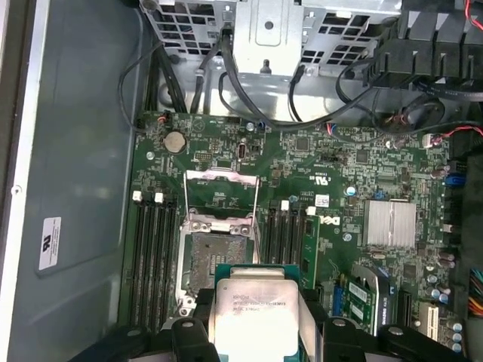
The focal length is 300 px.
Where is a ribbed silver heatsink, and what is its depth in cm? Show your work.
Pixel: (390, 222)
Endpoints: (363, 222), (415, 225)
Size in pixels = sqrt((415 - 363)**2 + (225 - 222)**2) = 52 px
Real size ~ 4.7 cm
Distance from the camera = focal length * real size / size in pixels = 300 * 4.7 / 52 = 27.1 cm
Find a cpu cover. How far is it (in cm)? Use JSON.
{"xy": [219, 174], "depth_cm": 28.8}
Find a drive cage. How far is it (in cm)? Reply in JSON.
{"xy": [302, 30], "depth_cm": 21.3}
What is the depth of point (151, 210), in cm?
28.2
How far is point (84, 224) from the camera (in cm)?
21.6
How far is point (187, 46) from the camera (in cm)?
28.6
